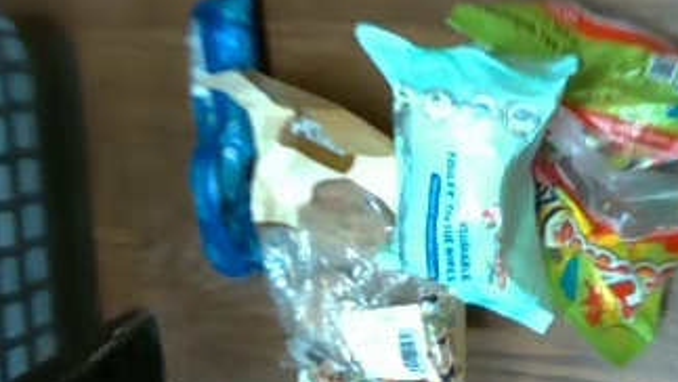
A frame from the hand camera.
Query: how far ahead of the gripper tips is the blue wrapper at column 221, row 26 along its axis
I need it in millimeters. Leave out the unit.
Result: 325
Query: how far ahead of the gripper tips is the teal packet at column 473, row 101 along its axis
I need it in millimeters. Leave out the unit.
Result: 154
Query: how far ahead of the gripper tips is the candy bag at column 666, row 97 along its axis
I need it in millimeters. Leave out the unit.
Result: 166
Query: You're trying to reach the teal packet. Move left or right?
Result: right
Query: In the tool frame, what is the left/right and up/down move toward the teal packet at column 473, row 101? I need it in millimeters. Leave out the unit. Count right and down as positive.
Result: [16, 34]
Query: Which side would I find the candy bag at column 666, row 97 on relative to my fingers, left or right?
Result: right
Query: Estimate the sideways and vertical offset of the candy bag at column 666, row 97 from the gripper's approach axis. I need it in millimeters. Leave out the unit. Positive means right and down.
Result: [90, 37]
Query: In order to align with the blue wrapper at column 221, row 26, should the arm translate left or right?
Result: left
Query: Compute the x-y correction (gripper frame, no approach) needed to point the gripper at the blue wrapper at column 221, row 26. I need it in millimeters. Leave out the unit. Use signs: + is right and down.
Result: [-129, 62]
